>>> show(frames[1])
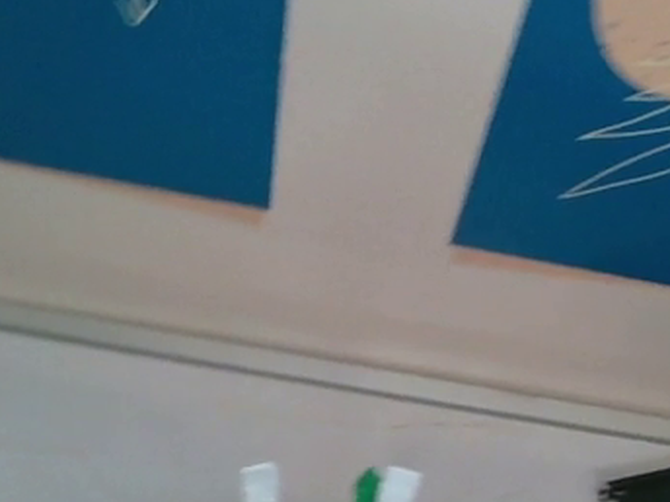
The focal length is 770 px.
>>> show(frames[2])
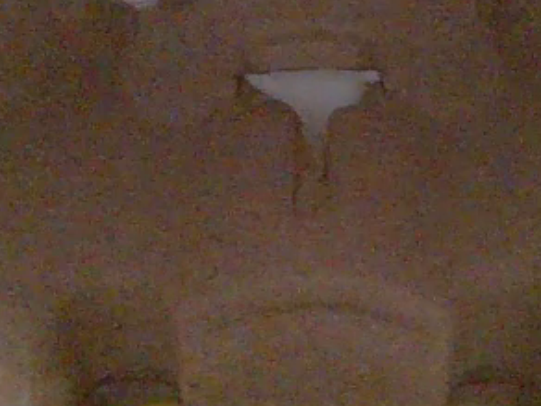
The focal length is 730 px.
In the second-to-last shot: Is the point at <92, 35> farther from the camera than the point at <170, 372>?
No
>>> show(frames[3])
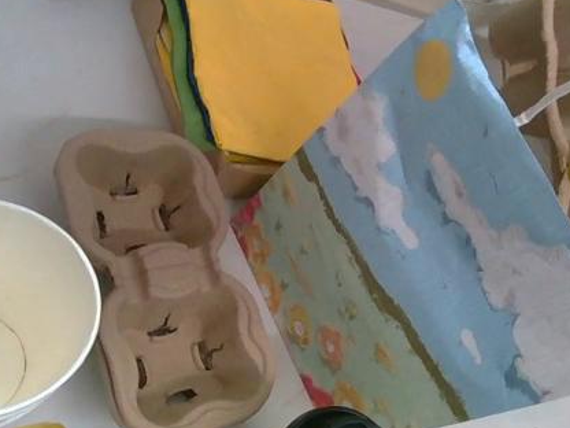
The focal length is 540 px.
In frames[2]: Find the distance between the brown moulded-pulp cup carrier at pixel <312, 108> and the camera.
About 10.4 centimeters
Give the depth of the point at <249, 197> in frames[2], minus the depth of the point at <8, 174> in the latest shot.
-30.2 centimeters
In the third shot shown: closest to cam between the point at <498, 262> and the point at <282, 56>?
The point at <498, 262>
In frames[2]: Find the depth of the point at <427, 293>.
About 7.8 centimeters
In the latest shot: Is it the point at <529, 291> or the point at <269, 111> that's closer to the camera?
The point at <529, 291>
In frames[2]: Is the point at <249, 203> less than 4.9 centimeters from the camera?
No
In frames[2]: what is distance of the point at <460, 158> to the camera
About 9.5 centimeters
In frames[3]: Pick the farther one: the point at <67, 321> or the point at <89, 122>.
The point at <89, 122>
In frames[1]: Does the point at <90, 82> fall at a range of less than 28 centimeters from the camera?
No
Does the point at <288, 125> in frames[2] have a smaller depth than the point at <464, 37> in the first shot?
Yes
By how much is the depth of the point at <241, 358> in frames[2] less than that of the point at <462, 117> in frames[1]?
37.3 centimeters
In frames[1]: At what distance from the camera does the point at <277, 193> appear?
About 51.5 centimeters
